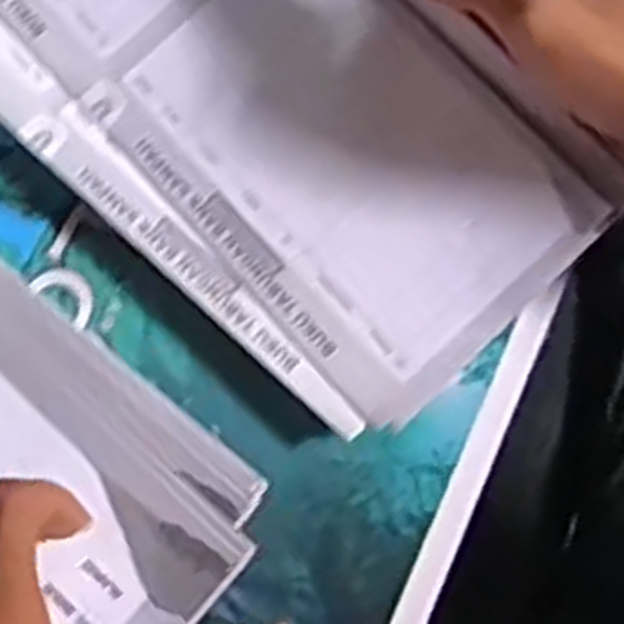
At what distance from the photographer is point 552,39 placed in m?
0.324

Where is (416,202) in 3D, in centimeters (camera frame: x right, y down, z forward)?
(3.5, -3.7, 37.5)

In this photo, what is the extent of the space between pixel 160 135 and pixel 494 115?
11.5 centimetres

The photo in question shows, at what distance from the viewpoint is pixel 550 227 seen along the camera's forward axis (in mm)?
370

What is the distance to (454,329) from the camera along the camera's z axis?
375 mm

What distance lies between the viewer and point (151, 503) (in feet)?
1.187

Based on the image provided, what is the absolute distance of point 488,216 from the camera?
0.372m

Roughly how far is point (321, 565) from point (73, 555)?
80 millimetres

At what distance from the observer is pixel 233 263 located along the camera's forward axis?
1.238ft

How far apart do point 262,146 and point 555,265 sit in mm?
107

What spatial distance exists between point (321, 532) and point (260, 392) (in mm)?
49

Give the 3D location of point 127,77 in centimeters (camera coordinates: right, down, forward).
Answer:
(-6.5, -8.3, 38.4)

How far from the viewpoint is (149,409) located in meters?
0.368

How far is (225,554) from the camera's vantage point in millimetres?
362

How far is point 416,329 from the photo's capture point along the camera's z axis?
37.5cm

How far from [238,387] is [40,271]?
7.9 centimetres

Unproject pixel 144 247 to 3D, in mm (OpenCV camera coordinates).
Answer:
(-57, -22, 374)

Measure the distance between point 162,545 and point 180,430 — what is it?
0.035 m
